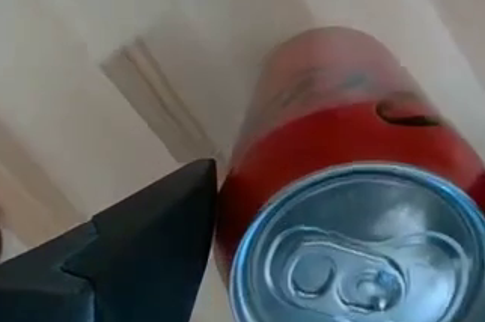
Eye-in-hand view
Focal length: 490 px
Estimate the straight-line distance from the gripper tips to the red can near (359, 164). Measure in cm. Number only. 2.2
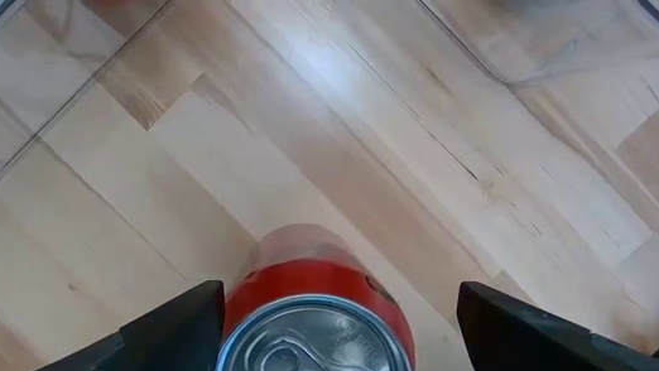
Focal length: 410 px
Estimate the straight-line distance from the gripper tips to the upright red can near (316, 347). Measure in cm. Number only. 1.4
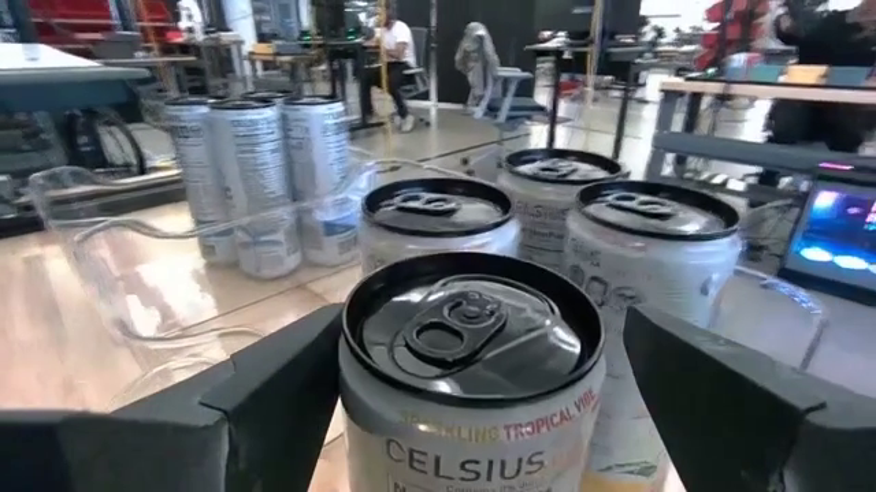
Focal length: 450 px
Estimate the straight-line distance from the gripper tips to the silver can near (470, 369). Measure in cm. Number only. 2.7
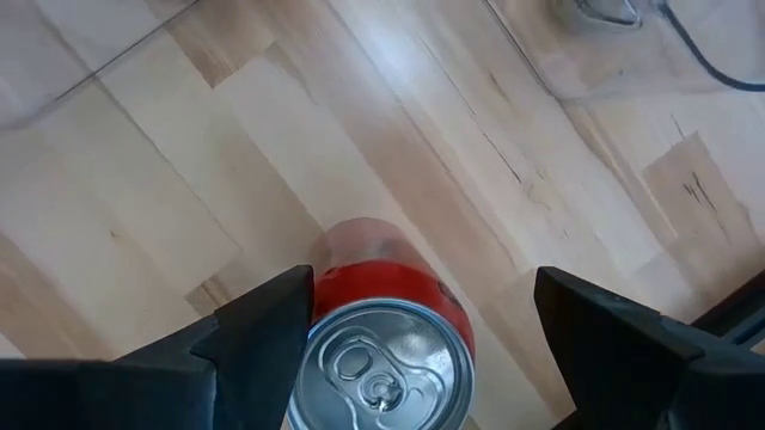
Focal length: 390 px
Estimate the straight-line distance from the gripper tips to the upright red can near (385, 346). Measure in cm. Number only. 2.1
